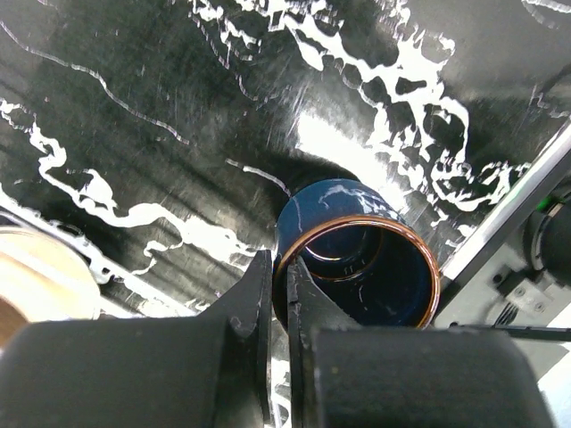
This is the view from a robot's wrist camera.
Where along the depth axis is the surface at [373, 112], counting from the camera?

0.19 metres.

Camera-to-surface at [279, 364] range?

0.24 metres.

Tell me how far into the scene the surface at [377, 249] sits, measured from the camera.

0.18 metres.

Distance from the surface at [377, 249] to the surface at [415, 276]?

0.04 metres.

What depth would a depth sensor at the camera report for the surface at [119, 69]?

0.18 metres.

Camera-to-surface at [415, 276] range?

0.15 metres.

